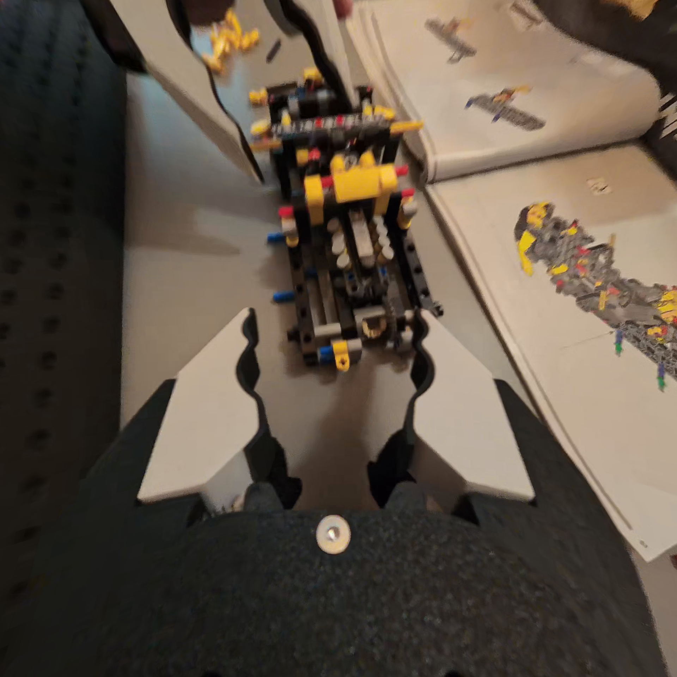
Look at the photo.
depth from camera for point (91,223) Approximately 194 millimeters.
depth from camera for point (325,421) Approximately 170 millimeters.
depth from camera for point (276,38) Approximately 292 millimeters.
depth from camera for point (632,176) Approximately 231 millimeters.
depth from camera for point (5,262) Approximately 173 millimeters.
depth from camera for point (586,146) Approximately 233 millimeters.
